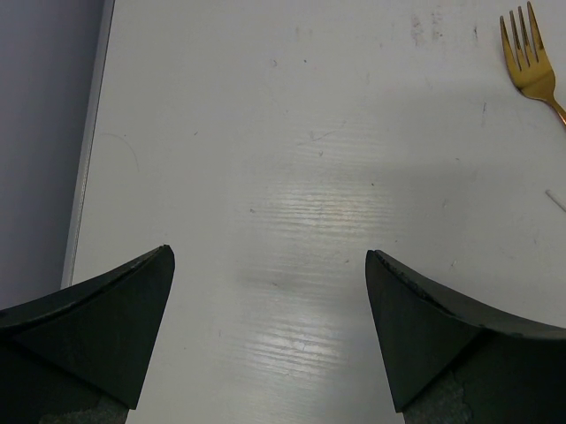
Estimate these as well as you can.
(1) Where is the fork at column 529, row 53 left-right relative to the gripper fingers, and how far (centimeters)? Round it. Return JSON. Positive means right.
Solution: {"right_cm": 16}
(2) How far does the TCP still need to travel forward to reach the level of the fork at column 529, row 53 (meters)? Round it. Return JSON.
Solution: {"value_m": 0.14}
